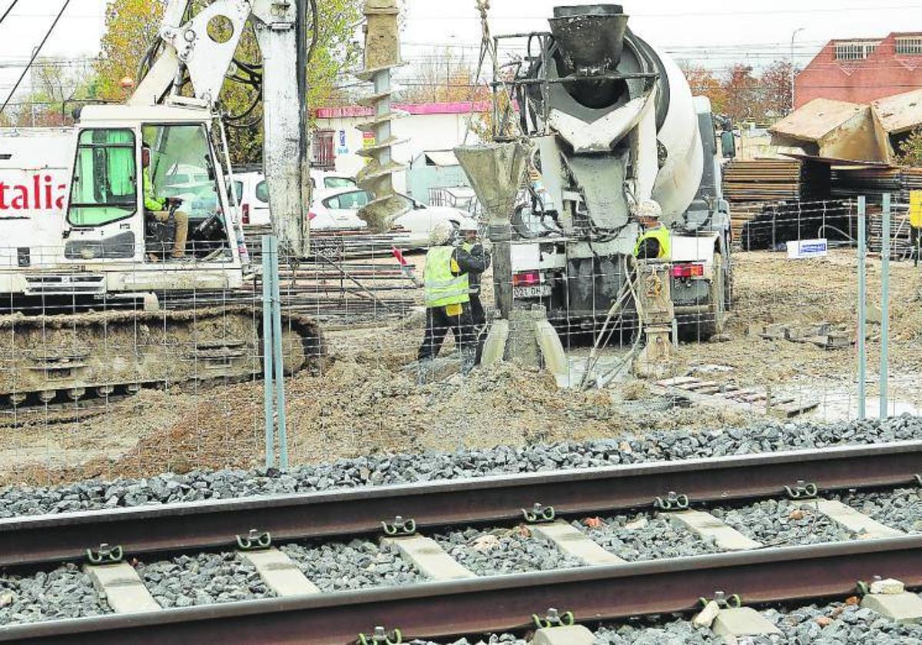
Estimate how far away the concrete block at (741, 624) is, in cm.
720.3
